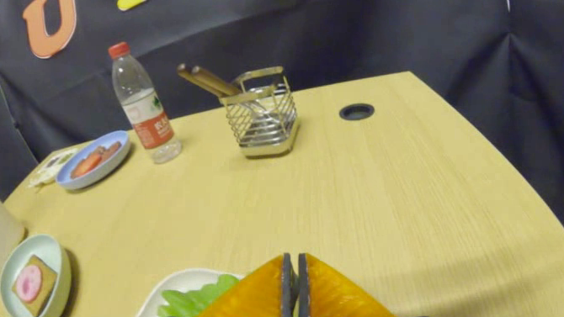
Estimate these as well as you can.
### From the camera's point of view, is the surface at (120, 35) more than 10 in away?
Yes

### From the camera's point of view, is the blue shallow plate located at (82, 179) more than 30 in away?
No

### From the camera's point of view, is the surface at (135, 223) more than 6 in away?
Yes

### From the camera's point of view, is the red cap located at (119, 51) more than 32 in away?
No

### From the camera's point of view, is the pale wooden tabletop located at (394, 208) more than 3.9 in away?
Yes

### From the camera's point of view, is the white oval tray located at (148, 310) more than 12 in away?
No

